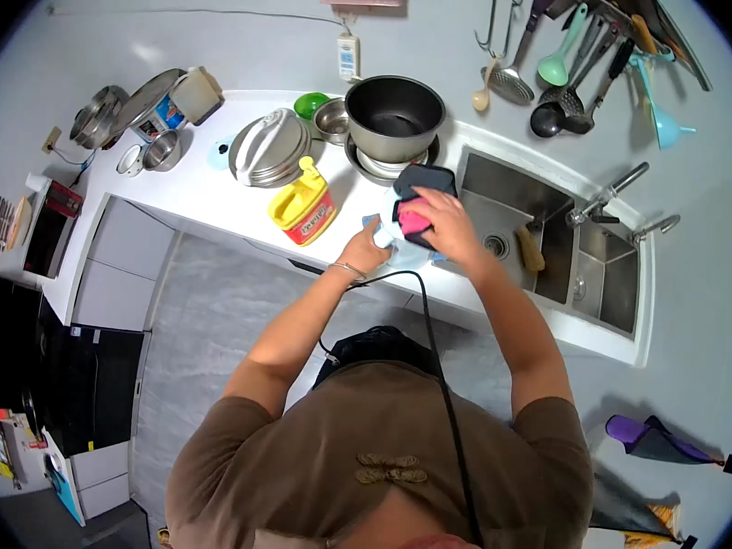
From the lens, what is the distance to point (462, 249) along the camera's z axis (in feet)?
1.407

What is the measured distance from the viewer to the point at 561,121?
19.57 inches

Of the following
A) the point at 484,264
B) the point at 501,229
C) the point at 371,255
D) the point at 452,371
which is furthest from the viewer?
the point at 452,371

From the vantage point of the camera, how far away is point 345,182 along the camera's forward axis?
775 millimetres

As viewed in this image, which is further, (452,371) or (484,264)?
(452,371)

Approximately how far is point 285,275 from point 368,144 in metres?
1.007

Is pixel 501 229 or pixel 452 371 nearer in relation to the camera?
pixel 501 229

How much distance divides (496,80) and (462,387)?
1300 mm

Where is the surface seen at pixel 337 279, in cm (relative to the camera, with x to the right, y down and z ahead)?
(-4.6, 0.7, 45.4)

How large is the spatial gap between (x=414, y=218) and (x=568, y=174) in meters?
0.650

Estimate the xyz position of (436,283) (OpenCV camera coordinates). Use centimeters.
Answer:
(18.3, 2.2, 71.7)

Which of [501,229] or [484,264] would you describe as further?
[501,229]

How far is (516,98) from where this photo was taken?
587 mm

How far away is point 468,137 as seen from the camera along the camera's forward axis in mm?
798

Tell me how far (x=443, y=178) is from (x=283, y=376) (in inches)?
17.45

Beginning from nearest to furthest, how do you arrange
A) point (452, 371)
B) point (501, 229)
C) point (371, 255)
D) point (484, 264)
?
point (484, 264)
point (371, 255)
point (501, 229)
point (452, 371)

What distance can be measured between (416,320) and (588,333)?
3.425ft

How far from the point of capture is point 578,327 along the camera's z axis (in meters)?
0.640

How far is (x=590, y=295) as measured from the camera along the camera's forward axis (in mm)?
832

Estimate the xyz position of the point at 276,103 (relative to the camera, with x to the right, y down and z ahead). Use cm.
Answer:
(-34.4, -66.2, 90.4)

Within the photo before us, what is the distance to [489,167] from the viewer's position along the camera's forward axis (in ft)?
3.217

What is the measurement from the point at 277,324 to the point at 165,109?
3.480 ft

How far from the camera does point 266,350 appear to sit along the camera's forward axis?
1.230ft
